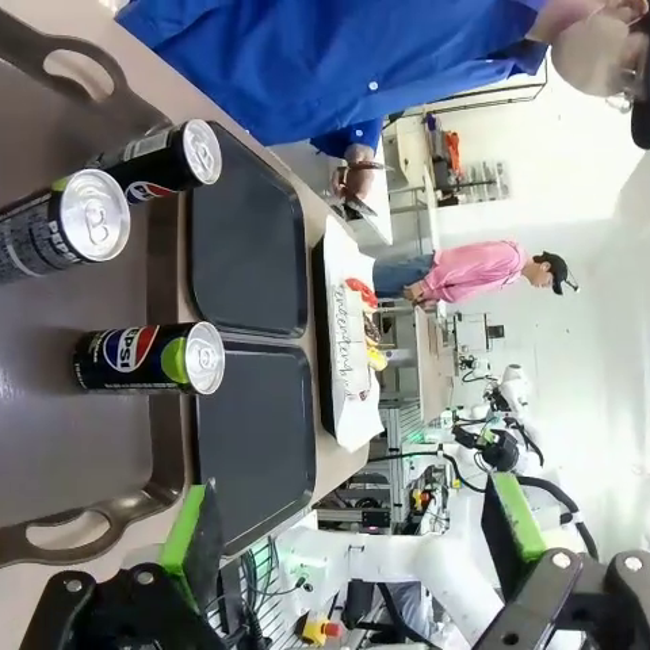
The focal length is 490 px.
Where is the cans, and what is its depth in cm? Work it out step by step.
Location: (145, 360)
Opposite edges: (149, 325), (149, 389)
Size in the image = 389 - 325 = 64 px
Physical size: about 4.5 cm
Distance from the camera = focal length * physical size / size in the image = 490 * 4.5 / 64 = 34.5 cm
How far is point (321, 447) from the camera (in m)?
0.892
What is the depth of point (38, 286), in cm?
31.8
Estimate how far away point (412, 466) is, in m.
2.602
